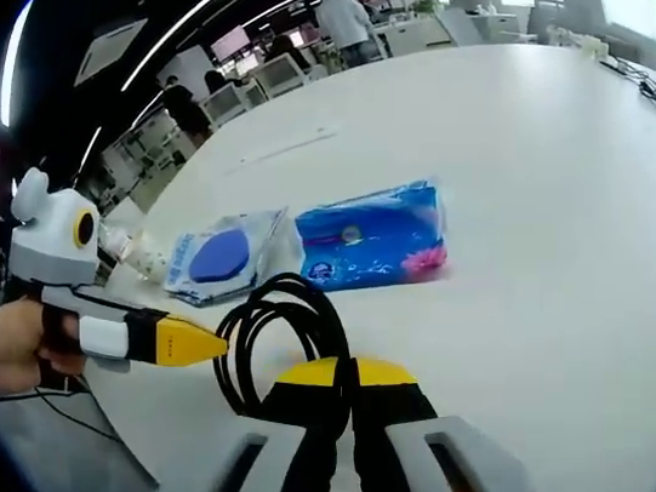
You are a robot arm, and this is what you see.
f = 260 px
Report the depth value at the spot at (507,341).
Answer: 128 millimetres.
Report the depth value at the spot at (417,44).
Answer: 1984 millimetres.
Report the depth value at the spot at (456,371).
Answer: 133 millimetres.
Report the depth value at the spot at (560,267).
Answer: 134 millimetres.
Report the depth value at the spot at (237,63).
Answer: 2708 millimetres.
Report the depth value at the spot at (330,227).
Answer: 231 millimetres.
